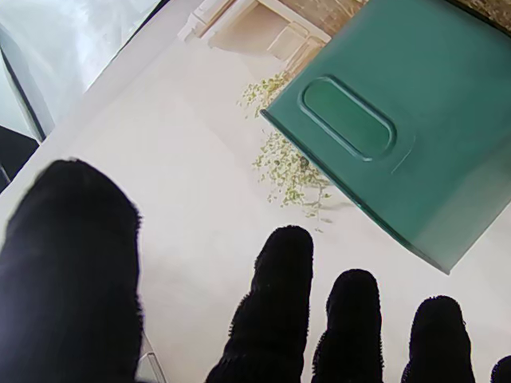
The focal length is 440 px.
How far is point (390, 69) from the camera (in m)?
0.292
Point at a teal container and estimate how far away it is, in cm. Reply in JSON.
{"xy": [408, 112], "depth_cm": 27.9}
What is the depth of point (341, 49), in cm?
31.4
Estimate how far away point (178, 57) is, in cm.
102.8
